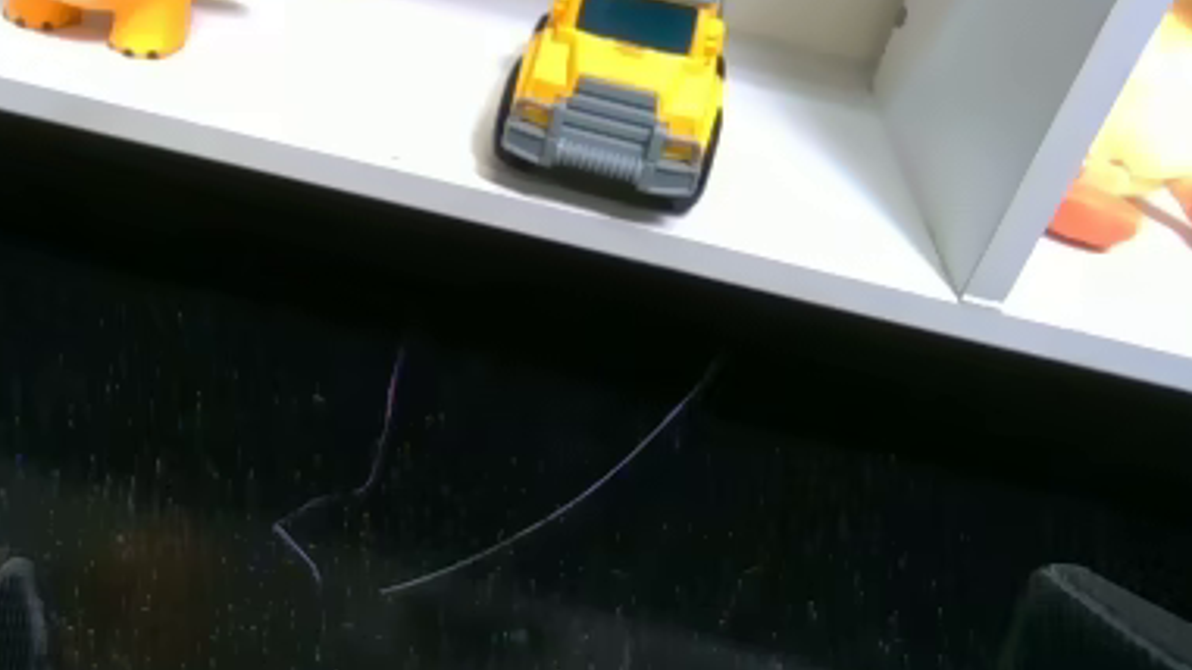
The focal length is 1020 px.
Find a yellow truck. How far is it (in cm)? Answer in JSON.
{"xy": [627, 51], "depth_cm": 27.7}
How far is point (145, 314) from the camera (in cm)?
37.5
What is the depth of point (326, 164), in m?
0.30
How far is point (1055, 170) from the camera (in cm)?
26.8
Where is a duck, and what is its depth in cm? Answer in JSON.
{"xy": [1190, 98], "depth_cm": 33.3}
